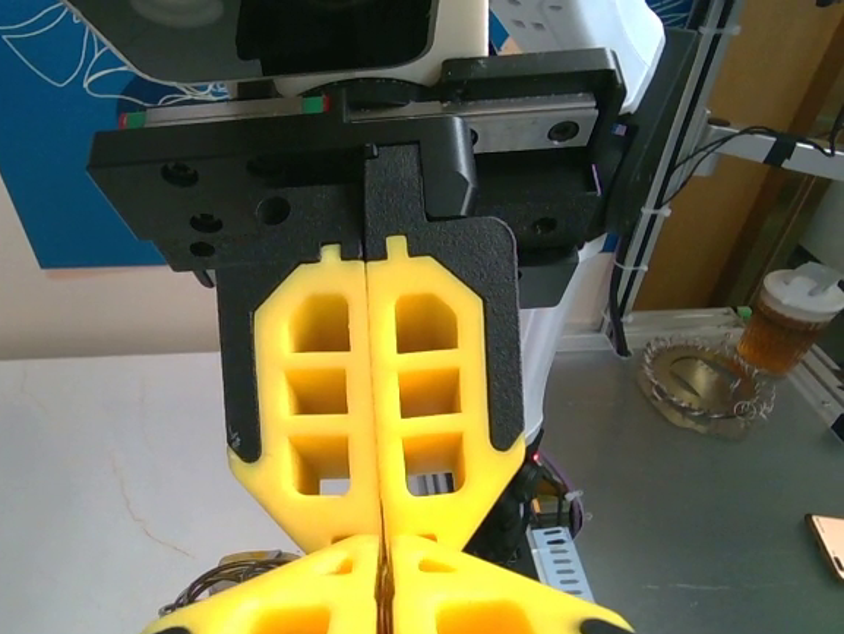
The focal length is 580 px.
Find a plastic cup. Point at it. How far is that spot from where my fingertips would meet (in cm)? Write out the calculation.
Where the fingertips would meet: at (386, 564), depth ~ 9.4 cm
Plastic cup: at (800, 300), depth ~ 70.7 cm
Ahead = object depth - fingertip depth = 70.7 - 9.4 = 61.3 cm
Right of the fingertips ~ 52.5 cm
Down from the fingertips ~ -9.6 cm
Total distance = sqrt(ahead**2 + right**2 + down**2) = sqrt(61.3**2 + 52.5**2 + (-9.6)**2) = 81.3 cm
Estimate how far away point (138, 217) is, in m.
0.115
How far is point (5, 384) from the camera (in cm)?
76.7
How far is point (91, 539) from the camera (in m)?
0.594
